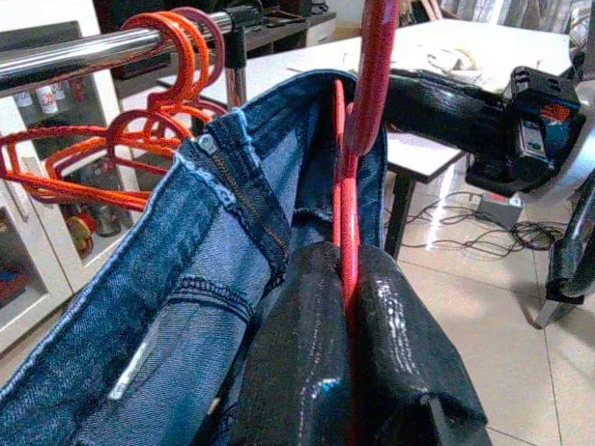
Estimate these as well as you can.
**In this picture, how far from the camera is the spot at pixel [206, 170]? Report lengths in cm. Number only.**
16.5

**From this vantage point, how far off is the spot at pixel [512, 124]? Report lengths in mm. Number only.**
173

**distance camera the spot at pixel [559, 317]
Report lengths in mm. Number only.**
1101

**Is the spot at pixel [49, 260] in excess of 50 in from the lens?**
nope

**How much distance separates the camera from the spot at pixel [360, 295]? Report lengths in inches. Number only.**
2.8

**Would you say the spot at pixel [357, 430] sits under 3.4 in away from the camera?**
yep

